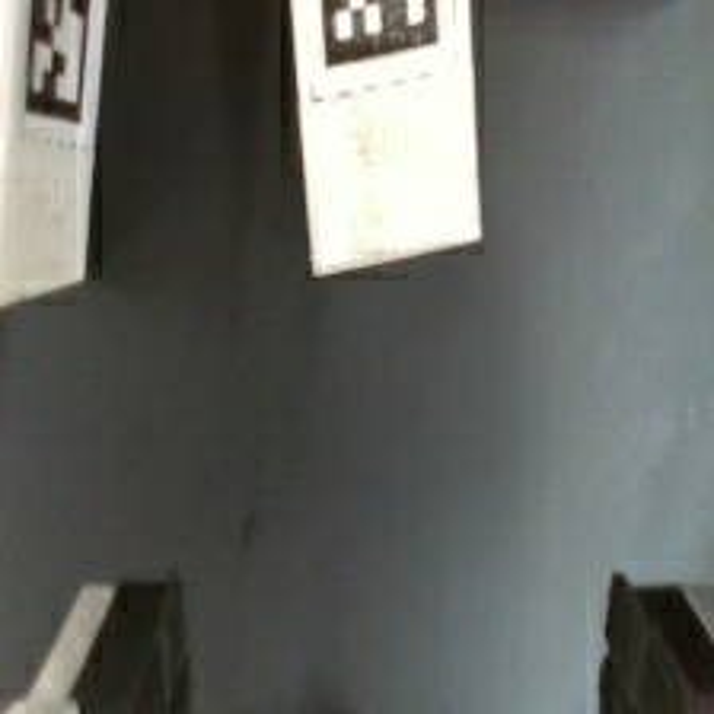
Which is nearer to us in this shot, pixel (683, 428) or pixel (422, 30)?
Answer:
pixel (422, 30)
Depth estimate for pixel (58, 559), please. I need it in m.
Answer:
approx. 0.125 metres
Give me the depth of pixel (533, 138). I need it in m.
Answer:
approx. 0.118 metres
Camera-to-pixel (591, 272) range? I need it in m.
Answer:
approx. 0.121 metres
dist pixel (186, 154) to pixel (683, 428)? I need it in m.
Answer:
approx. 0.126 metres
